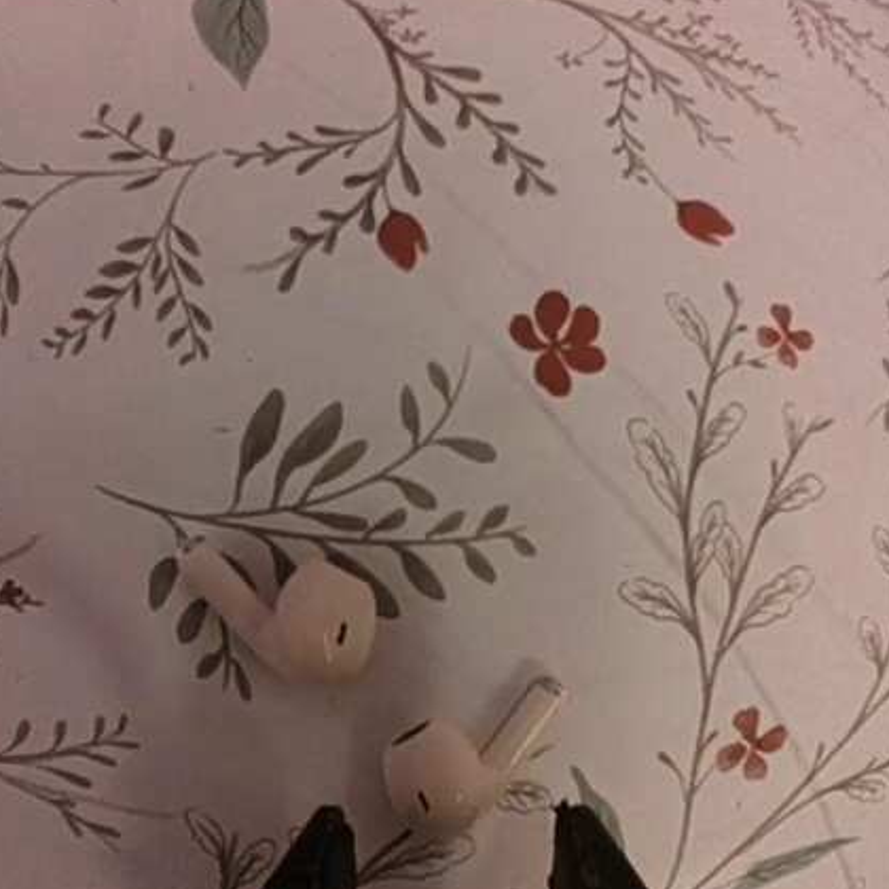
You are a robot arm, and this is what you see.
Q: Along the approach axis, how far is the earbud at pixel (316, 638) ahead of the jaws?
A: 13 mm
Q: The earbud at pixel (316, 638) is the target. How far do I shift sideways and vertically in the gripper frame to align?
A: Left by 19 mm; up by 26 mm
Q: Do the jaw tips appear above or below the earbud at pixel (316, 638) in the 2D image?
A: Below
